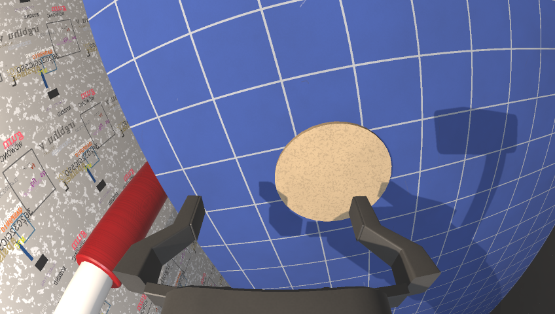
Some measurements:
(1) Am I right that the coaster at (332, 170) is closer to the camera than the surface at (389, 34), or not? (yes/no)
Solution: No.
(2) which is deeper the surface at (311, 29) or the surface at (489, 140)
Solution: The surface at (489, 140).
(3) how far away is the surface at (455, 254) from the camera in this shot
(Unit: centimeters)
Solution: ~25.5 centimetres.
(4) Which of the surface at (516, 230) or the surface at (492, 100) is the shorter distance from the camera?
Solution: The surface at (492, 100).
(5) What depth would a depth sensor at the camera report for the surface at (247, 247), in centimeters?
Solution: ~24.9 centimetres.
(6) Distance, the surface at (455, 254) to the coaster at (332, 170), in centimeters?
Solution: ~23.9 centimetres.
